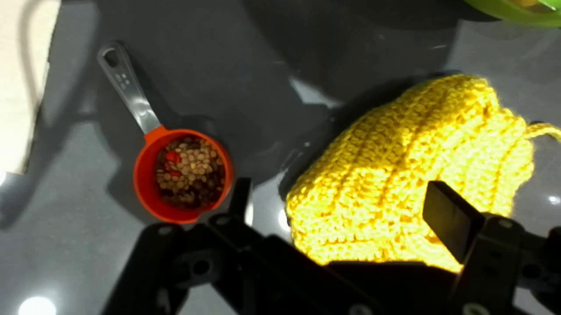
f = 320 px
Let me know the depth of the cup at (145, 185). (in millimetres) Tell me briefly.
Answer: In this image, the depth of the cup at (145, 185) is roughly 218 mm.
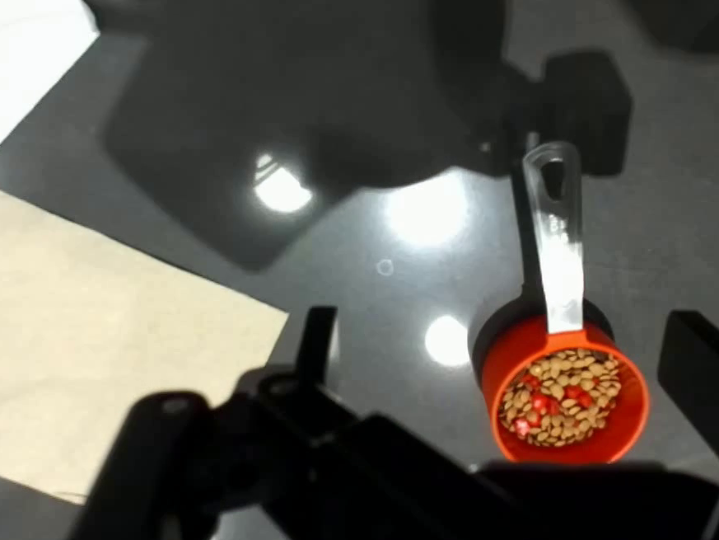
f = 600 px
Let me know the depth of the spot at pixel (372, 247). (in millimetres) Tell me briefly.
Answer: In this image, the depth of the spot at pixel (372, 247) is roughly 246 mm.
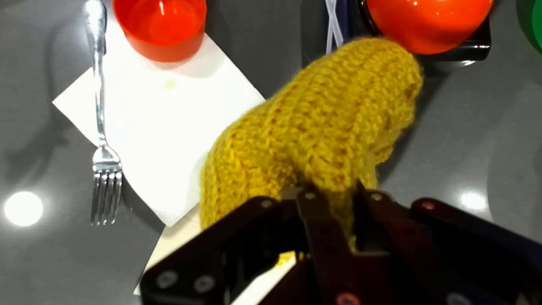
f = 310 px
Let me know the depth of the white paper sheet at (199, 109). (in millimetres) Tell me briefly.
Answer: In this image, the depth of the white paper sheet at (199, 109) is roughly 302 mm.
